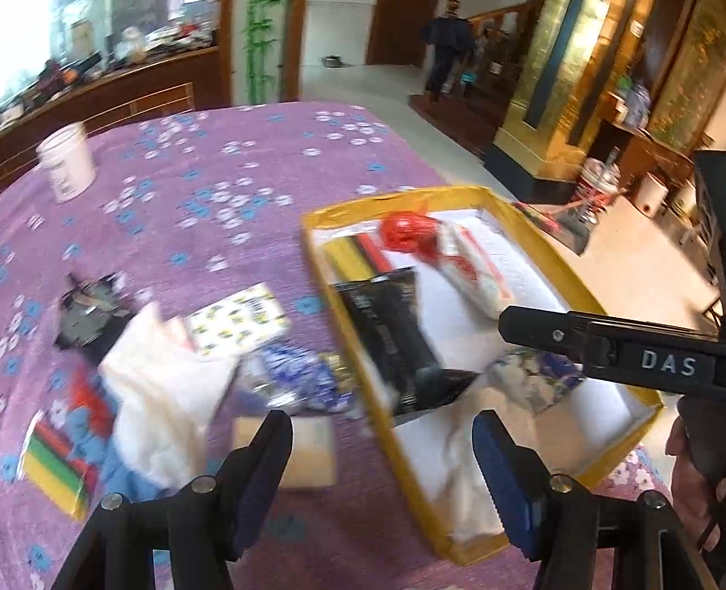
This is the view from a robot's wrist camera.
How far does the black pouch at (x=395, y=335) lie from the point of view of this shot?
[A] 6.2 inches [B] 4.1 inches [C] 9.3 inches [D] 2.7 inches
[C] 9.3 inches
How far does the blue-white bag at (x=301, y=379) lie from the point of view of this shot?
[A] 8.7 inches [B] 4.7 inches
[A] 8.7 inches
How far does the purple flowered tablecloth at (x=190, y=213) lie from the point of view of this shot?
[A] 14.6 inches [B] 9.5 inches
[A] 14.6 inches
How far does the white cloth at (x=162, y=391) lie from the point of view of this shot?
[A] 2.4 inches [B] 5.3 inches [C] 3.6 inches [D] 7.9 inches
[D] 7.9 inches
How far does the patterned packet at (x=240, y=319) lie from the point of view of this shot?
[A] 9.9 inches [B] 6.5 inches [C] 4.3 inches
[A] 9.9 inches
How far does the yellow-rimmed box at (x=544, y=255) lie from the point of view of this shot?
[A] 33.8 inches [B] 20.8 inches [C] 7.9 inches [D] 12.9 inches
[D] 12.9 inches
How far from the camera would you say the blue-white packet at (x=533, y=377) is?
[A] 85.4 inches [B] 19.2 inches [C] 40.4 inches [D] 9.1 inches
[D] 9.1 inches
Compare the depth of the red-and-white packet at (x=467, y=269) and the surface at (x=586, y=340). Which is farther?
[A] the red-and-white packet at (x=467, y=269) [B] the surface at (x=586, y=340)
[A] the red-and-white packet at (x=467, y=269)
